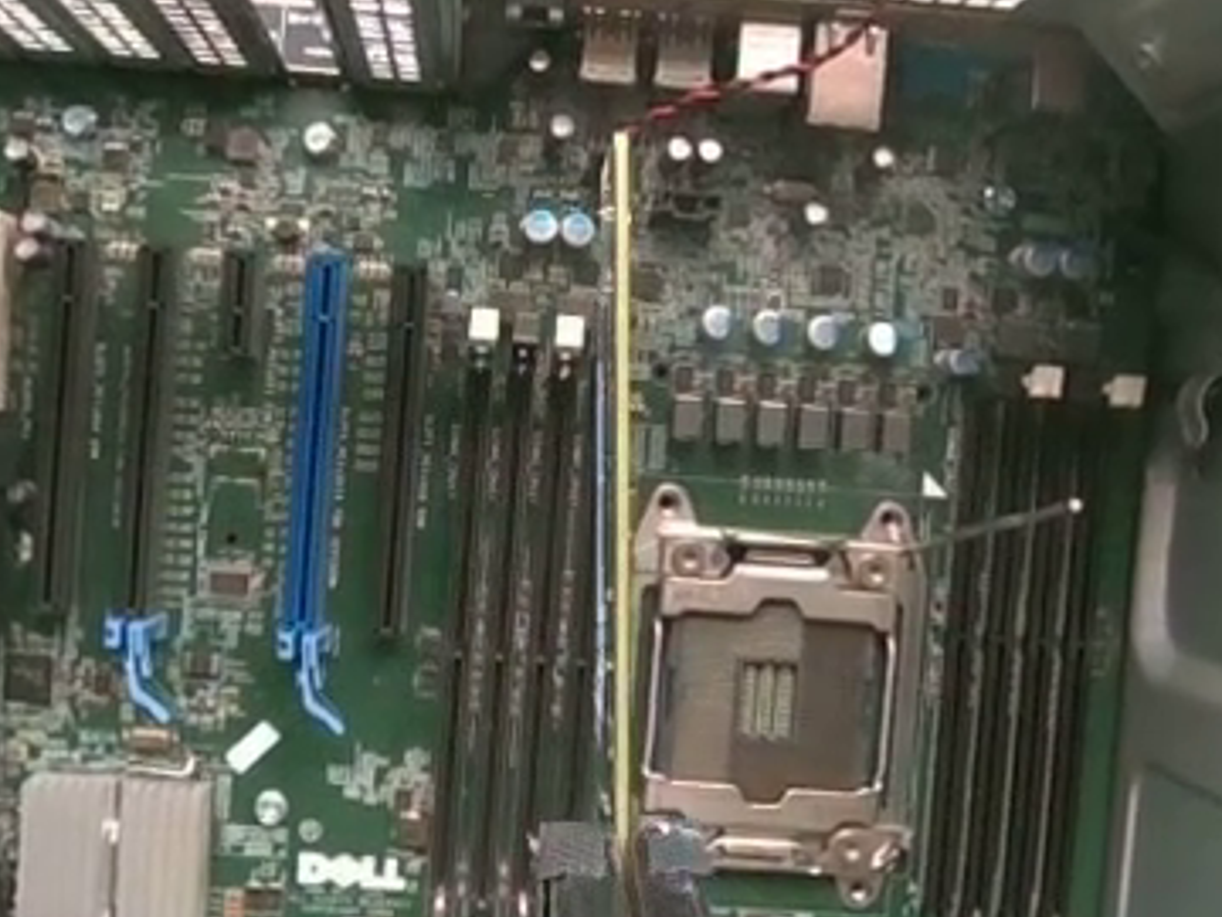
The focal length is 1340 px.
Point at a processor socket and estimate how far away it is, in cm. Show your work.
Pixel: (782, 650)
Edges: (760, 871), (783, 536)
Size in the image = √((783 - 760)² + (871 - 536)²) = 336 px
Actual size ≈ 8.4 cm
Depth = focal length · actual size / size in the image = 1340 · 8.4 / 336 = 33.5 cm
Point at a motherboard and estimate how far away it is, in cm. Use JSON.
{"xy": [290, 582], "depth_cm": 32.3}
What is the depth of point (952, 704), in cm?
33.7
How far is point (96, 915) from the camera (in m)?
0.322
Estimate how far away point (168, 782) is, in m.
0.325
